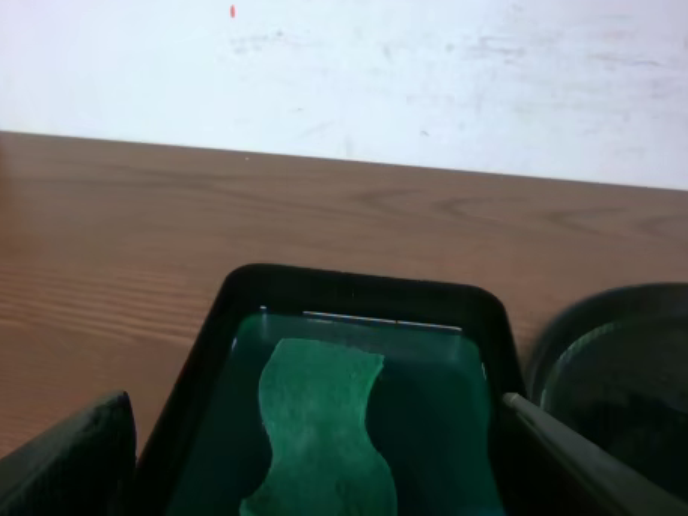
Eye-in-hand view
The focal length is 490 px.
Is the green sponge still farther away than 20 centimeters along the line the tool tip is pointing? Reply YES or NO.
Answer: NO
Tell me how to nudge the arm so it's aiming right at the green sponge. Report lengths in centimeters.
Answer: 0.7 centimeters right and 12.4 centimeters down in the gripper frame.
